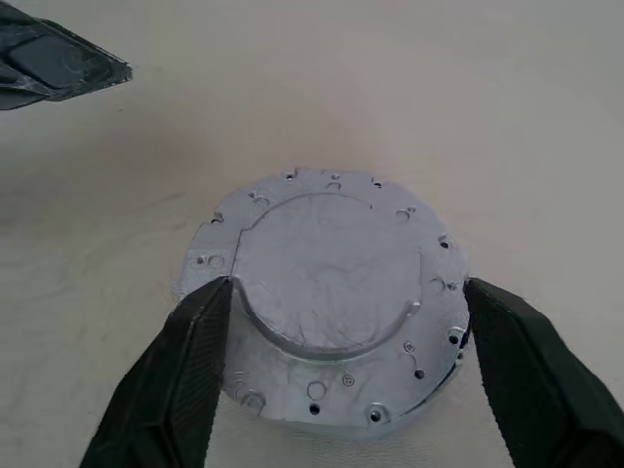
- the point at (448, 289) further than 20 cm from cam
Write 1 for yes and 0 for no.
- 0
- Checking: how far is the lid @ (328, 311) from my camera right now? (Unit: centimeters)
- 9.9 cm
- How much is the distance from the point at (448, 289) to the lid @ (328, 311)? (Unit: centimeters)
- 3.5 cm
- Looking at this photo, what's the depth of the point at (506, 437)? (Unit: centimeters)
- 7.6 cm
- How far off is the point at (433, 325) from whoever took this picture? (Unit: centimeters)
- 10.0 cm
